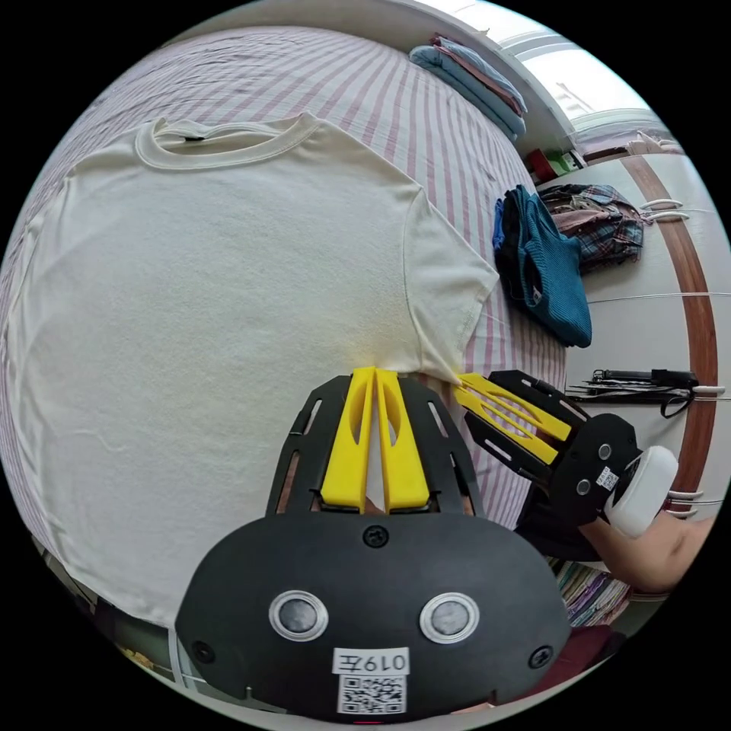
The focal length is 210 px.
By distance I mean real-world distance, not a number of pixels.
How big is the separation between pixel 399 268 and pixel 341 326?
3.61 inches

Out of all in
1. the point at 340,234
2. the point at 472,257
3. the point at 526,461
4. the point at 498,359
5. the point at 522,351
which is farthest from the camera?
the point at 522,351

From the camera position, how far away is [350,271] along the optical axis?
7.39 inches

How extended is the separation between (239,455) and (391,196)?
1.035 ft

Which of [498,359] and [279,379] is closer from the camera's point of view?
[279,379]

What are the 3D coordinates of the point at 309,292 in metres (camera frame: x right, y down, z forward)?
(-0.051, -0.066, 0.173)

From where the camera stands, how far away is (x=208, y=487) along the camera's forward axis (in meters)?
0.13

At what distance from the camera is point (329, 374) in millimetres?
182

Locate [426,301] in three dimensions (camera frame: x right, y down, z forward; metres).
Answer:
(0.063, -0.075, 0.224)

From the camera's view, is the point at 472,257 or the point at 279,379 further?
the point at 472,257

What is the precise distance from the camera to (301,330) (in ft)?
0.56

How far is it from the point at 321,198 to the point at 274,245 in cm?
7.6

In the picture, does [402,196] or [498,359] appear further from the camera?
[498,359]

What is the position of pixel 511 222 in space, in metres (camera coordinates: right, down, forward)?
(0.275, -0.283, 0.300)

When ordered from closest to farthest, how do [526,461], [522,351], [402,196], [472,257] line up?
[526,461], [402,196], [472,257], [522,351]

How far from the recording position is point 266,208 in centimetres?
15.0

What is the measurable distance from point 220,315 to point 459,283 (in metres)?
0.27

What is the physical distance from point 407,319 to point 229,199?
212 mm

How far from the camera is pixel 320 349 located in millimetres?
178

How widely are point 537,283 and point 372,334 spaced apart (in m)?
0.29

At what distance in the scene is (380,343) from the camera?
0.20 meters

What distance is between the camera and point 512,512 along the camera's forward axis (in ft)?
1.23

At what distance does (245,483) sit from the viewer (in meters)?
0.15
